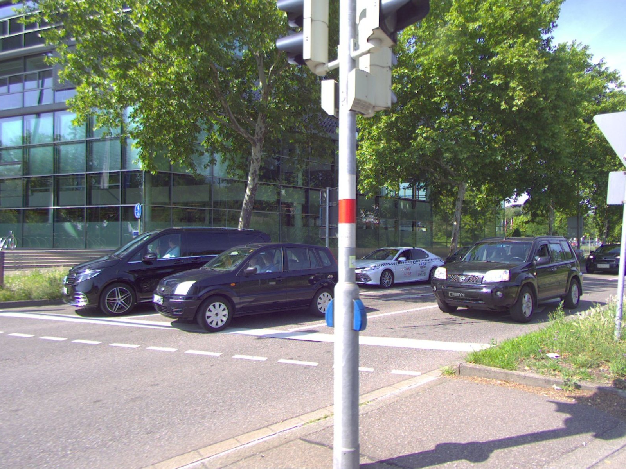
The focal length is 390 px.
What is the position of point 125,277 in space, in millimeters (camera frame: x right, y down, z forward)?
(-4162, 915, 8316)

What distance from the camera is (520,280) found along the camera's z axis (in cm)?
773

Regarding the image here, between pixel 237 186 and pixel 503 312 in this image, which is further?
pixel 237 186

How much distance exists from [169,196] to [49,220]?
2317 centimetres

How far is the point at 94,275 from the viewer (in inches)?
307

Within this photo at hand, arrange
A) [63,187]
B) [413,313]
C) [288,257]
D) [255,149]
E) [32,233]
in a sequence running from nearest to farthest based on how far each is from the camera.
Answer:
[413,313] → [288,257] → [255,149] → [32,233] → [63,187]

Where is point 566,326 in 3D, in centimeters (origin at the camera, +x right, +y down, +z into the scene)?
(314, 109, 495)

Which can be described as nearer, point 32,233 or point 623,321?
point 623,321

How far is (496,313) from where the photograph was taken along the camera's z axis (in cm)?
787

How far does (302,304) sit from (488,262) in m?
3.92

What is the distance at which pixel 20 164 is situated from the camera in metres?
24.0

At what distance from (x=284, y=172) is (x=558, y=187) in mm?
24355

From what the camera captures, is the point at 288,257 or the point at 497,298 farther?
the point at 288,257

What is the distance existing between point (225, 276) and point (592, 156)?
3391cm

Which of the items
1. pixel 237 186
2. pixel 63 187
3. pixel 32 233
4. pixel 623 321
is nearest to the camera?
pixel 623 321

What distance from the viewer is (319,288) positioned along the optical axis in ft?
26.6

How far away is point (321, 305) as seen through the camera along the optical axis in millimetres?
8140

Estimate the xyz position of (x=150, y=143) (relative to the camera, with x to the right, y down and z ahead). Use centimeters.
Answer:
(-624, -336, 1444)

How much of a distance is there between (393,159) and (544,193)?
15.2 meters

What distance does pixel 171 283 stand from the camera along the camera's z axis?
6644 mm

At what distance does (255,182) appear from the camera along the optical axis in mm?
15319

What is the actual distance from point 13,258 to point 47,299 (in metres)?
11.8

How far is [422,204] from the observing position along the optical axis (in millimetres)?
45412
